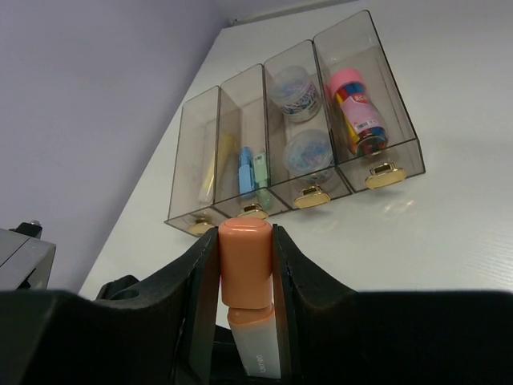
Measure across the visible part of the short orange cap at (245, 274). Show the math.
Real size ≈ 4.2 cm
Edges: (245, 218), (246, 308)
Size in pixels = √((246 − 245)² + (308 − 218)²) = 90 px
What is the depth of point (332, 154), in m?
0.348
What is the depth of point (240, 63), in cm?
61.3
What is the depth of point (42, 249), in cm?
12.3
